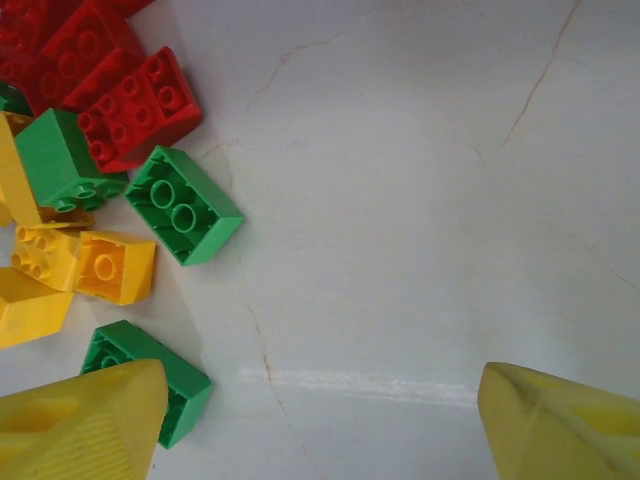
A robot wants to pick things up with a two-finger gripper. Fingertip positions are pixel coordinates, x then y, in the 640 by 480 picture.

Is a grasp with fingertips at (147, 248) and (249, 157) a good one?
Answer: No

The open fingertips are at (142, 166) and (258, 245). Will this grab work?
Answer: Yes

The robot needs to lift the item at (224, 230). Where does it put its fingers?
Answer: [[180, 279], [241, 156]]

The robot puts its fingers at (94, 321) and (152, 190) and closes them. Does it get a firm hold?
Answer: No

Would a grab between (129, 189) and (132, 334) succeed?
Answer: No

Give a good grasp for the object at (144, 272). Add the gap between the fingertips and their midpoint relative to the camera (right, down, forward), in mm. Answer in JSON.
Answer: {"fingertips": [[139, 218], [140, 310]], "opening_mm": 49, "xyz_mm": [-94, 13, 207]}

